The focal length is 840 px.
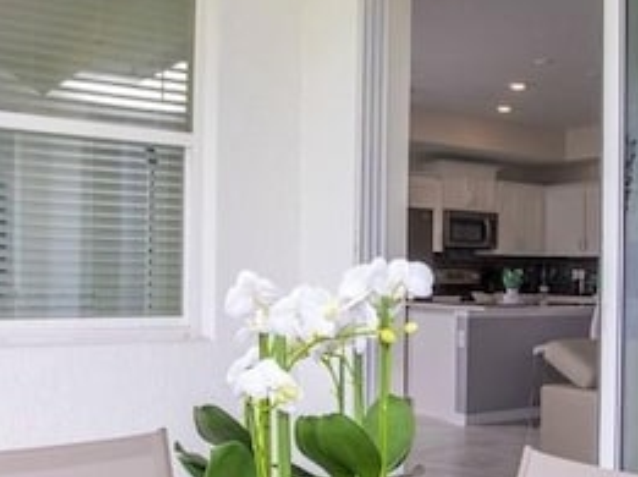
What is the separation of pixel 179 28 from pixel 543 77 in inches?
151

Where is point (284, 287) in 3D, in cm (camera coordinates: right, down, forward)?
(-13, 21, 347)

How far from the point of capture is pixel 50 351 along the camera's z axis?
9.61ft

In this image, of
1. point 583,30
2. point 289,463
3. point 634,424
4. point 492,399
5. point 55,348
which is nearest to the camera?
point 289,463

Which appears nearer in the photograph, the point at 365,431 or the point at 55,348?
the point at 365,431

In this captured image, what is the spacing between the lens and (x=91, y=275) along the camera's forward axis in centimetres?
314

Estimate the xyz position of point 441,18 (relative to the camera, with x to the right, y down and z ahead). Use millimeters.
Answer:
(746, -1314, 5092)

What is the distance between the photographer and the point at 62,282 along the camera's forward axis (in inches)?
121

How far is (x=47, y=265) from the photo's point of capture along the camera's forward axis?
3.05m

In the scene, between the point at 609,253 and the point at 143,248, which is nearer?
the point at 609,253

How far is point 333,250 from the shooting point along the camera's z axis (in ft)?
10.7

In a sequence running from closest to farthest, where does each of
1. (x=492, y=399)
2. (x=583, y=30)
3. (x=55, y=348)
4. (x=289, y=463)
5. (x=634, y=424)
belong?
1. (x=289, y=463)
2. (x=634, y=424)
3. (x=55, y=348)
4. (x=583, y=30)
5. (x=492, y=399)

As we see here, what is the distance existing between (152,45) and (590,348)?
281cm

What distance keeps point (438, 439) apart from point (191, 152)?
319cm

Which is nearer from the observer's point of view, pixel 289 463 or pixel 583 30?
pixel 289 463

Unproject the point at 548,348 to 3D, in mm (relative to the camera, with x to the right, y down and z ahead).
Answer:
(1330, 637, 4725)

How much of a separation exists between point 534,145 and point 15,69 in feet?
21.6

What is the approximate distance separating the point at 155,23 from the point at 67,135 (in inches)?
22.2

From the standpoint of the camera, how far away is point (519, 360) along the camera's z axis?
6447mm

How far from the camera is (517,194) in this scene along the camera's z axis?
29.2ft

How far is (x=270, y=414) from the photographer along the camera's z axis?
1.03 metres

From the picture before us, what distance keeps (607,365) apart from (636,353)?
0.09m

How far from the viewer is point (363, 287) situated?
1060 millimetres
